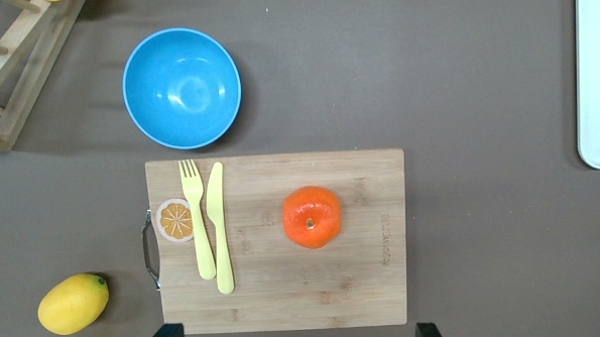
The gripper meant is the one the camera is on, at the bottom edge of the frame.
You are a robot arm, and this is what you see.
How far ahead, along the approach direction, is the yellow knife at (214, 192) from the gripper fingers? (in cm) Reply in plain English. The axial distance from the jaws to the yellow knife at (214, 192) is 33.9 cm.
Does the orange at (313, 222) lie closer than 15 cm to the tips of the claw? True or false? false
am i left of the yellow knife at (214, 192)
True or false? false
